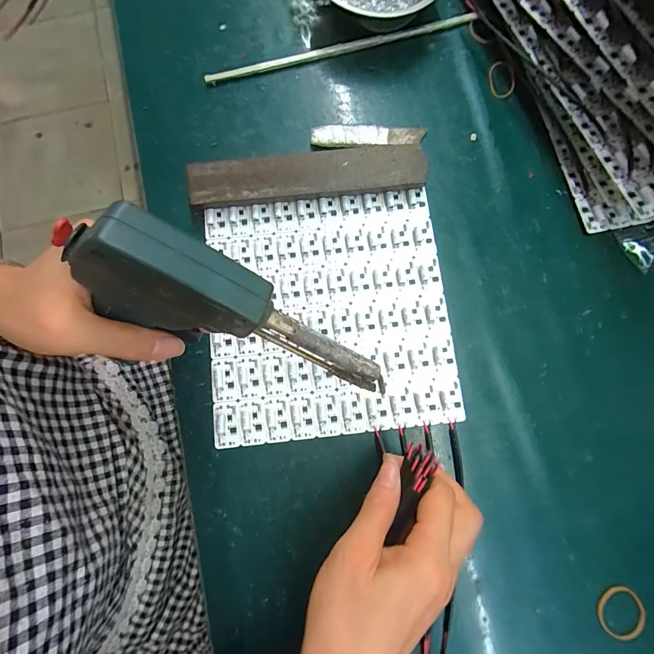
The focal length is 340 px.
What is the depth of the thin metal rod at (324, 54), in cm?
33.3
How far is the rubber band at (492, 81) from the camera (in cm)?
32.9
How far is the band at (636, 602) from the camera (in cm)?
24.5
